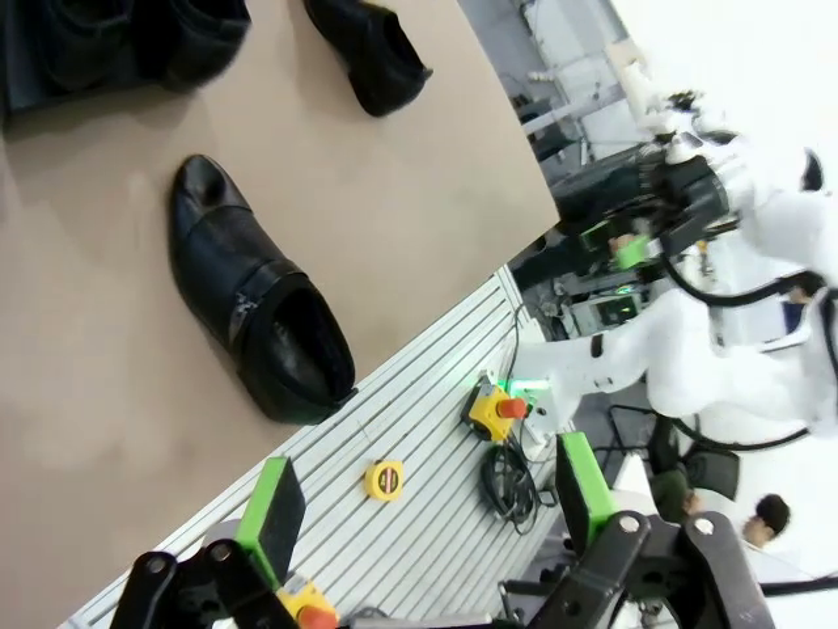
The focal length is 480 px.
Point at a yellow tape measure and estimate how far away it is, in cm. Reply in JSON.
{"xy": [382, 481], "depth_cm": 67.7}
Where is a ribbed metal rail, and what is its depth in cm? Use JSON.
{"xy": [432, 433], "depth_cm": 79.1}
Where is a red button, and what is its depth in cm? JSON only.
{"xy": [517, 408], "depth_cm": 80.5}
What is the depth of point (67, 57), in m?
0.229
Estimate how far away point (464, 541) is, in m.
0.798
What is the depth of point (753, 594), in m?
0.069
